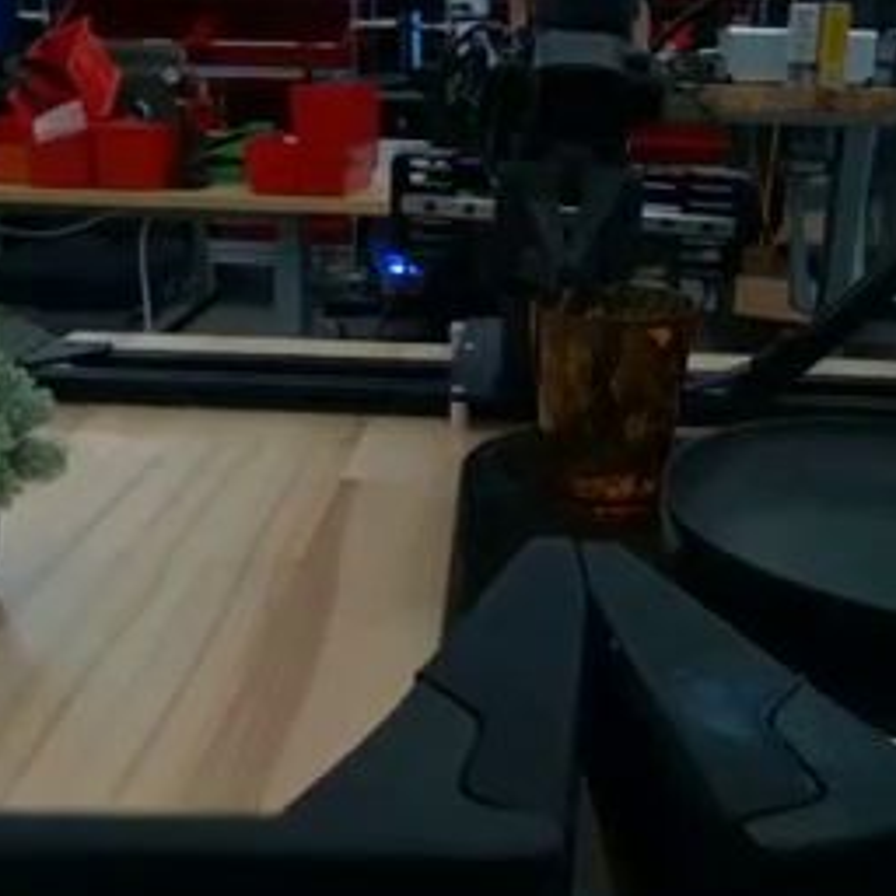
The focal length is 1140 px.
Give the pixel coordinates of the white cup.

white cup not visible

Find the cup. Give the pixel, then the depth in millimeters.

610,400, 600 mm

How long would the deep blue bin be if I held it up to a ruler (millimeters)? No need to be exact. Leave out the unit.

no deep blue bin in view

